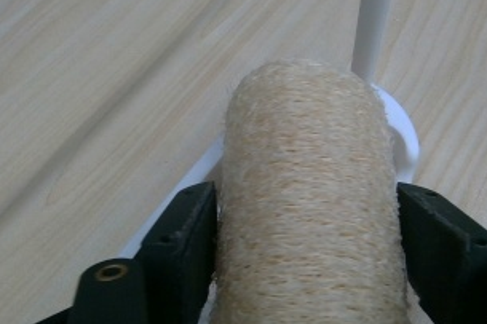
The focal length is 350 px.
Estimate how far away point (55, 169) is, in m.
0.143
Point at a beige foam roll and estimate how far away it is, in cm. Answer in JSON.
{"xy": [310, 321], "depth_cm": 5.6}
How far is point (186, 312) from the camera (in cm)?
6.8
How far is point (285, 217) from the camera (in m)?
0.063
